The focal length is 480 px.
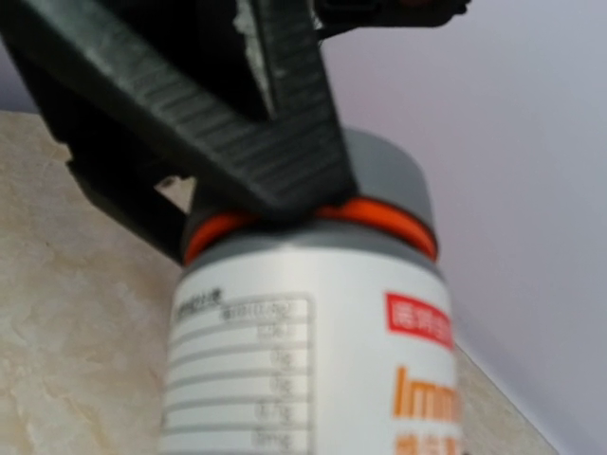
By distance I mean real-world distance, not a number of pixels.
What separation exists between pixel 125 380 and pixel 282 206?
1.077 ft

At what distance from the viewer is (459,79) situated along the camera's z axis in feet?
2.13

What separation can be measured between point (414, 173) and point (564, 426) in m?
0.61

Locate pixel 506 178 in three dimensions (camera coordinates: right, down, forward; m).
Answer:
(0.274, -0.064, 0.605)

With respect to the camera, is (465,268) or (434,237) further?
(465,268)

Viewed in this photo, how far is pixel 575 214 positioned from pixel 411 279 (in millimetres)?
570

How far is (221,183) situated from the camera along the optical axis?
74mm

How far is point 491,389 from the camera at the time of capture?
57.2 cm

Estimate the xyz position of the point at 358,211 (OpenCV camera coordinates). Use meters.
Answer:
(0.009, -0.002, 0.075)

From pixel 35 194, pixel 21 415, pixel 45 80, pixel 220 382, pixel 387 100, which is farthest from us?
pixel 387 100

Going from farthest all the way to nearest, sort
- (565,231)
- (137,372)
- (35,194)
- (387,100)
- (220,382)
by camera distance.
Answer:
(387,100)
(565,231)
(35,194)
(137,372)
(220,382)

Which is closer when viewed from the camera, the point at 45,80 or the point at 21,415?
the point at 45,80

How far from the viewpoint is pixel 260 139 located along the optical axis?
0.07m

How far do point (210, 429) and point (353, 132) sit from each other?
5.4 centimetres

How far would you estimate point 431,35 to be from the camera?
0.68m

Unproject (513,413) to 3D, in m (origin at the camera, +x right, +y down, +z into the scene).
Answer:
(0.267, 0.231, 0.549)

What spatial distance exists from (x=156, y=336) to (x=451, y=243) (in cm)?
43.4

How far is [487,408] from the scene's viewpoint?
53.3 centimetres

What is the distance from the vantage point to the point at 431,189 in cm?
68.6

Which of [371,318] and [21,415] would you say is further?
[21,415]

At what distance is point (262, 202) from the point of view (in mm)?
72

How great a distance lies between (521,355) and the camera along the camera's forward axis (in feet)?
1.93
